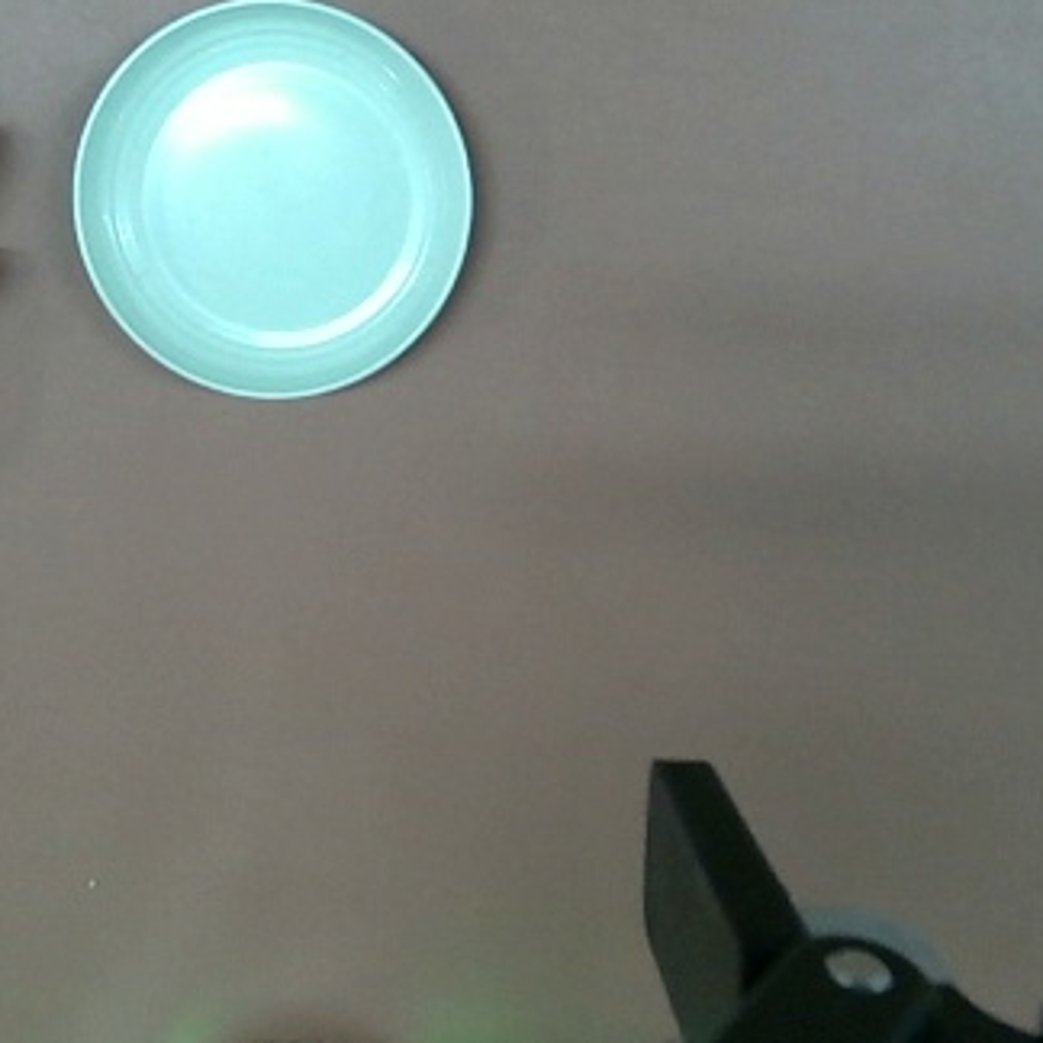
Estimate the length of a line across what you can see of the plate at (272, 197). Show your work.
Actual size ≈ 19.9 cm
Edges: (75, 197), (474, 197)
Apparent size = 474 - 75 = 399 px
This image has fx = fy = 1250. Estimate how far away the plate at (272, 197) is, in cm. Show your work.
Distance = focal length · actual size / apparent size = 1250 · 19.9 / 399 = 62.3 cm
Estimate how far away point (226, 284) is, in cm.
64.6
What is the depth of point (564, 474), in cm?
66.3
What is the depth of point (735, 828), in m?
0.129
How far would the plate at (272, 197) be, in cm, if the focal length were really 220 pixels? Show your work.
Distance = focal length · actual size / apparent size = 220 · 19.9 / 399 = 11.0 cm
